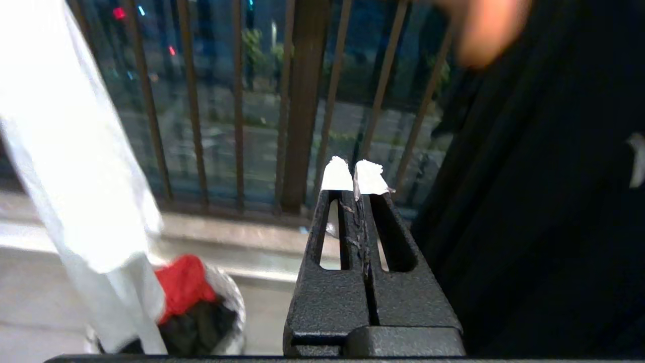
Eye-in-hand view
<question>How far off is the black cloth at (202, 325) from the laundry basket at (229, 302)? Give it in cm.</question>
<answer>9.9</answer>
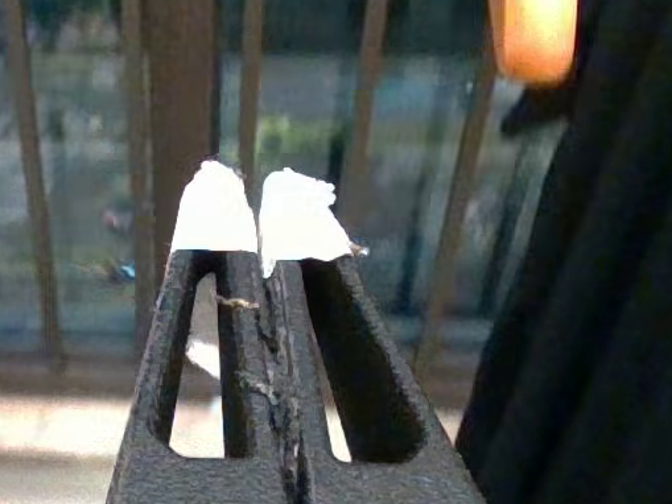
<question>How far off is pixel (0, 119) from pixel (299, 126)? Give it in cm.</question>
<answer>34.9</answer>
